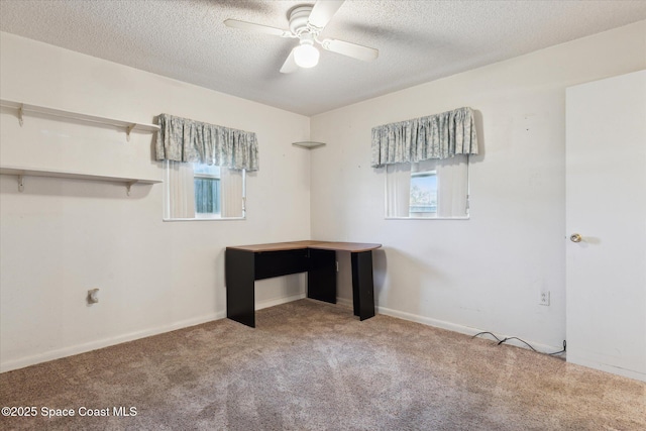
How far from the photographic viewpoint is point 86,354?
2.63 metres

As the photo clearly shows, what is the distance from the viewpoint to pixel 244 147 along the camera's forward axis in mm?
3711

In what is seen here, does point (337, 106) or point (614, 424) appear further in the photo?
point (337, 106)

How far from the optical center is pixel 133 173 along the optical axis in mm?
2973

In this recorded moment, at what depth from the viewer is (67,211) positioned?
8.62ft

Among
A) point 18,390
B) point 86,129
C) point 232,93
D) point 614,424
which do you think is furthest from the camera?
point 232,93

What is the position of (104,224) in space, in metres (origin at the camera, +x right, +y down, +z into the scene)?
(-1.83, 0.08, 2.81)

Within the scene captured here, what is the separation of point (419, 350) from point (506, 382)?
2.16 feet

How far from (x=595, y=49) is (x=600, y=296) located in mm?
1769

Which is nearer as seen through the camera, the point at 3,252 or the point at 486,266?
the point at 3,252

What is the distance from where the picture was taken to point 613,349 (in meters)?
2.27

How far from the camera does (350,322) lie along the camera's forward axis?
3.39 m

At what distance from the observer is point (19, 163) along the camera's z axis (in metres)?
2.43

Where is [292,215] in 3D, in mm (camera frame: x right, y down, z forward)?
(-395, 0, 4289)

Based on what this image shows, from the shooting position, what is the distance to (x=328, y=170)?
4.25 metres

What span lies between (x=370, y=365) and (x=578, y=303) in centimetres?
155

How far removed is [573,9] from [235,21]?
210 cm

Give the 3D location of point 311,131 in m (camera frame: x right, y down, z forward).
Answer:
(-0.16, -1.13, 4.50)

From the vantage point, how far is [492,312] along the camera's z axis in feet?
9.55

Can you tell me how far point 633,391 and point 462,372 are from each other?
97 centimetres

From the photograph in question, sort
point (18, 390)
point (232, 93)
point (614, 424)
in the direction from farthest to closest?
point (232, 93) > point (18, 390) > point (614, 424)

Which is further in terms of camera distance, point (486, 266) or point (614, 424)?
point (486, 266)

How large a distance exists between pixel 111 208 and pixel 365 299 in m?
2.49
